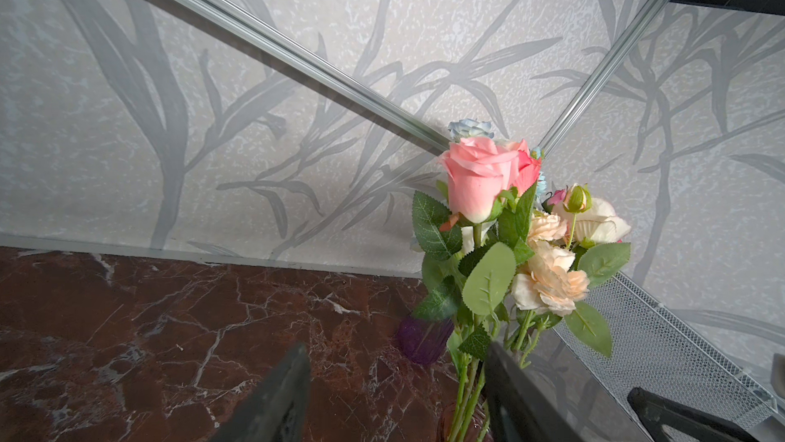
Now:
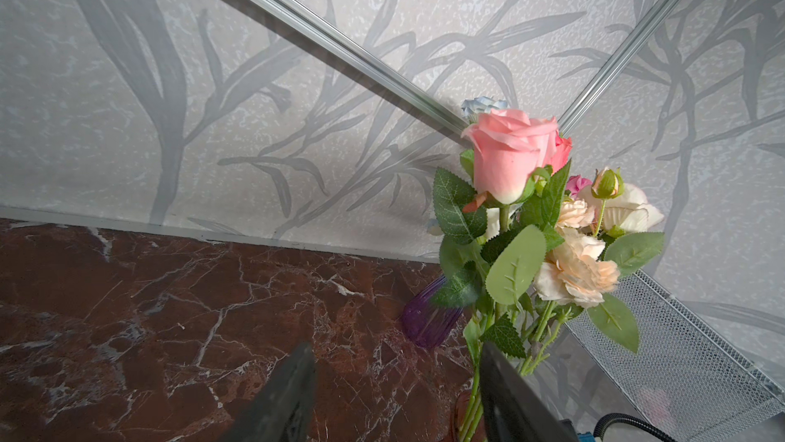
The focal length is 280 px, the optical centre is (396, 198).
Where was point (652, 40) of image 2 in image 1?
[627, 60]
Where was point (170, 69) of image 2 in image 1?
[173, 103]
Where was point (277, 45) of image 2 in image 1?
[273, 79]
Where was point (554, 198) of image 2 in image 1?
[525, 214]
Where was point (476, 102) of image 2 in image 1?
[461, 124]
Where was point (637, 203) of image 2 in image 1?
[605, 216]
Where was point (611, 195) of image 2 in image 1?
[580, 209]
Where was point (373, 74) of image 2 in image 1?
[363, 102]
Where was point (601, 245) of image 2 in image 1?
[571, 256]
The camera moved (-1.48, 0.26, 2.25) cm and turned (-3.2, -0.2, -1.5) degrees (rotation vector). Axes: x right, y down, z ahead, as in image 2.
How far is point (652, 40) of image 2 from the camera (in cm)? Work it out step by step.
Same point in image 1: (627, 60)
Lens distortion: small, but non-square pixels can throw off triangulation
Estimated depth ≈ 70.4 cm
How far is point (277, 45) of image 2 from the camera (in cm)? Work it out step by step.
Same point in image 1: (273, 79)
Lens distortion: small, but non-square pixels can throw off triangulation
Estimated depth ≈ 41.2 cm
